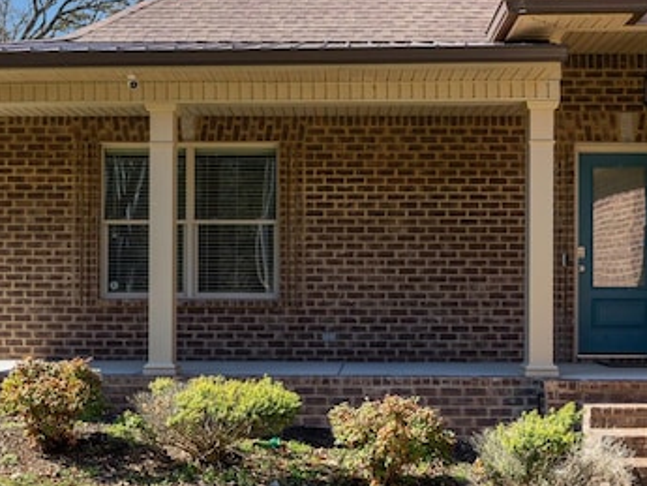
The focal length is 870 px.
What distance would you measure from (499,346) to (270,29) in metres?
3.89

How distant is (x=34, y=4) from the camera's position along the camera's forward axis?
78.4 feet

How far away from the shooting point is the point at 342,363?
8.73 m

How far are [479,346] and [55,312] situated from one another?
4.46m

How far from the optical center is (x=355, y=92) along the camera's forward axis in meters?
7.50

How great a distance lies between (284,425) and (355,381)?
1.41m

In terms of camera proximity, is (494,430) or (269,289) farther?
(269,289)

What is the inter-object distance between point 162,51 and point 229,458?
3280mm

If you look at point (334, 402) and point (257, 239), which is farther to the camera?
point (257, 239)

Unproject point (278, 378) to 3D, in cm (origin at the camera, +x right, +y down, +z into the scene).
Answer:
(-39, 117, 747)

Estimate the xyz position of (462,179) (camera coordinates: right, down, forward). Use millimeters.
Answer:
(1434, -655, 8999)

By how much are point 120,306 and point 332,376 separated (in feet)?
9.27

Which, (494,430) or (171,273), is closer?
(494,430)

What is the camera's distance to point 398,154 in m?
9.03

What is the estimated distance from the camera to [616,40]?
830cm

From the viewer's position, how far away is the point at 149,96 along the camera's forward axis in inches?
297

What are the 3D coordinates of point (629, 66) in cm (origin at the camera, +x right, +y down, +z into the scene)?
(305, -176, 876)

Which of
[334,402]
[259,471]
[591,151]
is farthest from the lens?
[591,151]

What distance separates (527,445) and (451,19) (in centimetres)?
438

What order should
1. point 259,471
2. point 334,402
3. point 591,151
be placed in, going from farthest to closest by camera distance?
1. point 591,151
2. point 334,402
3. point 259,471

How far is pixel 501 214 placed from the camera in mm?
8981

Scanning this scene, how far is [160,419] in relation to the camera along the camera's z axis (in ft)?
20.3

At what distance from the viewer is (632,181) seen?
8.89m
